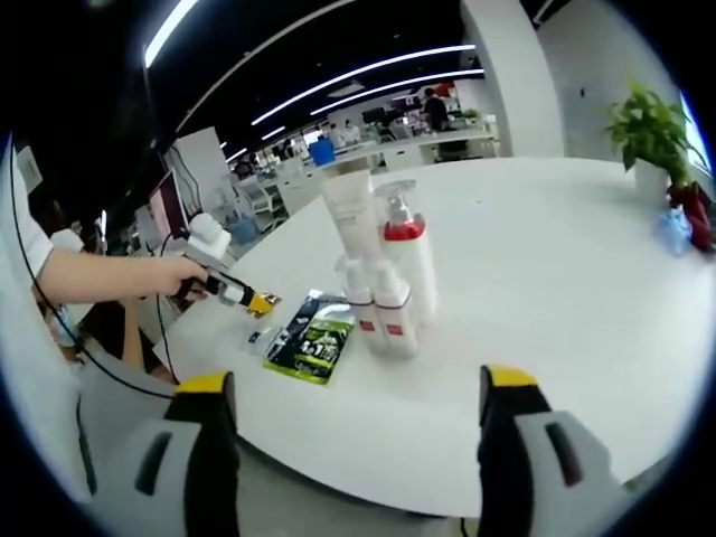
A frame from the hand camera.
Prompt: Taking 0.2 meters as the threshold, is the spot at x=214, y=251 beyond it from the camera?
Response: Yep

Prompt: Estimate how far the spot at x=247, y=208 lies from the tall white tube at x=348, y=215 in the physical scene.
Response: The real-world distance between the tall white tube at x=348, y=215 and the spot at x=247, y=208 is approximately 3.71 meters.

Prompt: Estimate how far from the lens the spot at x=479, y=122 is.
Response: In this image, the depth of the spot at x=479, y=122 is roughly 3.49 meters.

Prompt: At what distance from the camera does the tall white tube at x=348, y=215 appear?
Response: The distance between the lens and the tall white tube at x=348, y=215 is 0.23 meters.

